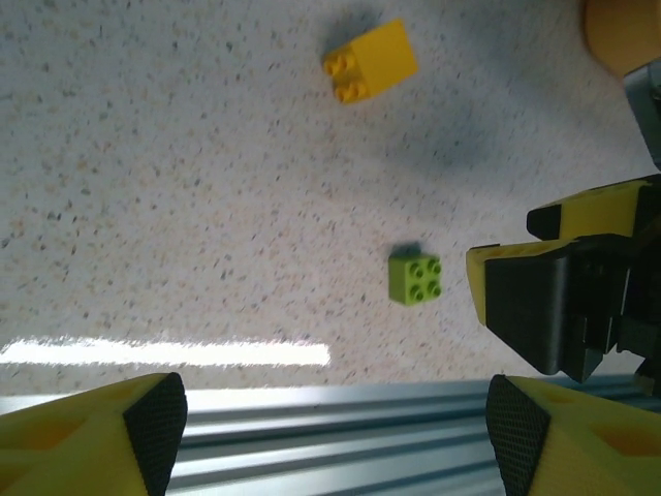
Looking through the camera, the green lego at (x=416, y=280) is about 10.9 in away.
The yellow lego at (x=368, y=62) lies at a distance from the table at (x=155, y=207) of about 5.4 in.
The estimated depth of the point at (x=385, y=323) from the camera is 11.6 in.
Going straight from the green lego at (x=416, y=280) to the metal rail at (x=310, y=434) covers 5.1 in.
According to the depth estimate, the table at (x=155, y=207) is 8.1 in from the camera.
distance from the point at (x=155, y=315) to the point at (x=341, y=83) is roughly 6.7 in
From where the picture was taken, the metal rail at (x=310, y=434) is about 11.0 in away.
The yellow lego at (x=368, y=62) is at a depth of 8.7 in.
